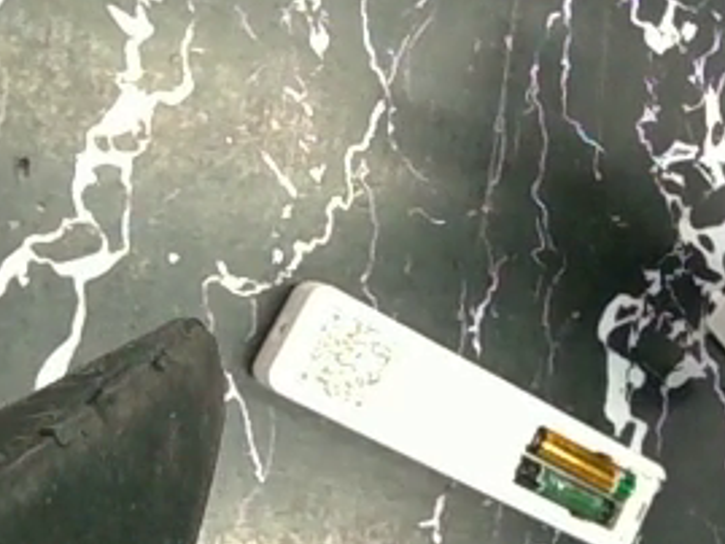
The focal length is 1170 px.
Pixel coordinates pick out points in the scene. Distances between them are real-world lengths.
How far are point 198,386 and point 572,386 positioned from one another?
287 mm

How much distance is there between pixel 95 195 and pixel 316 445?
0.103 metres

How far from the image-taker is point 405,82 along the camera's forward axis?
388 millimetres

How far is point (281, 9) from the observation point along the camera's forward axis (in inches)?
14.63

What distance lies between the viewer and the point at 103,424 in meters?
0.120

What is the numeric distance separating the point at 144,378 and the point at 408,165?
26.6 cm

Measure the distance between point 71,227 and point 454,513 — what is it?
6.13 inches

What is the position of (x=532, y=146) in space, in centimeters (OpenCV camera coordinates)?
(6.0, -4.4, 40.7)

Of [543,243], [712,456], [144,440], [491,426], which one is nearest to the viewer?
[144,440]

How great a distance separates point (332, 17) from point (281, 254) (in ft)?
0.254

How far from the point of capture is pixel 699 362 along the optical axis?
0.438m

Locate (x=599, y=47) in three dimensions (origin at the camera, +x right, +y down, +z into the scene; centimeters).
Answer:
(8.7, -8.2, 41.5)

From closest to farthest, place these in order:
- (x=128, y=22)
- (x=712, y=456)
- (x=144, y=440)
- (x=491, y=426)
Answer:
(x=144, y=440) → (x=128, y=22) → (x=491, y=426) → (x=712, y=456)

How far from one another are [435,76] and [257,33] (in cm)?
6.1

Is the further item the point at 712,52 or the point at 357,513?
the point at 712,52

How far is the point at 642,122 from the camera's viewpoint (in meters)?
0.424

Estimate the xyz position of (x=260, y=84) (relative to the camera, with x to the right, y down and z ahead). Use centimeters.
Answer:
(-3.0, -5.8, 37.1)

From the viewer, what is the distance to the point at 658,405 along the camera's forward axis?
432 millimetres

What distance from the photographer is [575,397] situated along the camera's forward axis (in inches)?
16.46

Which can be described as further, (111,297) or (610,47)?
(610,47)

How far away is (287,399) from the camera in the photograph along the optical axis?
37.9 centimetres

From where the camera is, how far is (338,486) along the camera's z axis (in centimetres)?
38.7

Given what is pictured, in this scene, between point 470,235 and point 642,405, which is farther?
point 642,405
